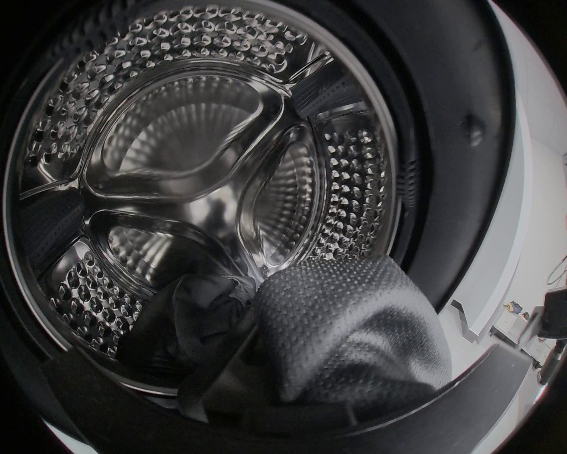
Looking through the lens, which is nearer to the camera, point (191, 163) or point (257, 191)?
point (191, 163)

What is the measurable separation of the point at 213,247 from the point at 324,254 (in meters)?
0.242

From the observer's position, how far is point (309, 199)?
0.394 metres

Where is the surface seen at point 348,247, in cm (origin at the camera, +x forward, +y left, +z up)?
(31.0, -13.8, -4.3)

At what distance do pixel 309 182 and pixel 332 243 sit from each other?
15.9 centimetres

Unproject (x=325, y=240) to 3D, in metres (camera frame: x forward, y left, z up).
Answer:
(0.361, -0.103, -0.032)

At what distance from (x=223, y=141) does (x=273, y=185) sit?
134mm

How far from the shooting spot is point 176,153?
0.193 metres

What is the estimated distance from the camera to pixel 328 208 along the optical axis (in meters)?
0.358

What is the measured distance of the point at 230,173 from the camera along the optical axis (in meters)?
0.229

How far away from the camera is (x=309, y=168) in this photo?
349mm

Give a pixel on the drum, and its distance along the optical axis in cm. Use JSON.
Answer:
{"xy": [194, 136], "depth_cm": 20.0}

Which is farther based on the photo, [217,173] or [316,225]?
[316,225]

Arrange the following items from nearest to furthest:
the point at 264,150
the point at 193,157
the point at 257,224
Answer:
the point at 193,157 < the point at 264,150 < the point at 257,224

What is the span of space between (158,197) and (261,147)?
7.45 inches

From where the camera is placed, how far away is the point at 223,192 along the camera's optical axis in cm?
23.4

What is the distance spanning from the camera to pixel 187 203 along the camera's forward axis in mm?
213

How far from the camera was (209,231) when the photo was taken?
24.7 centimetres
